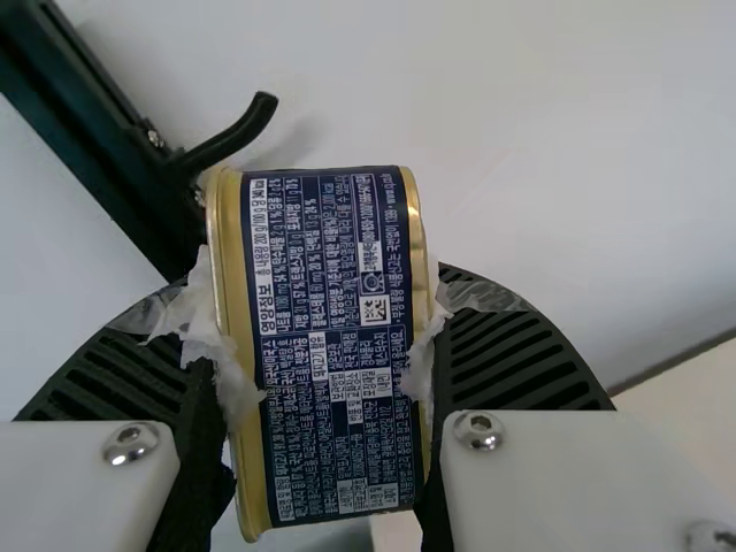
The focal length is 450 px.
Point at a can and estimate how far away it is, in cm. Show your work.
Pixel: (317, 252)
Edges: (309, 170), (346, 516)
Apparent span = √((346 - 309)² + (516 - 170)²) = 348 px
Actual span ≈ 8.2 cm
Depth = focal length × actual span / apparent span = 450 × 8.2 / 348 = 10.6 cm
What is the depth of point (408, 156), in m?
0.333
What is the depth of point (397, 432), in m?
0.105
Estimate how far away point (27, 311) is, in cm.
33.6
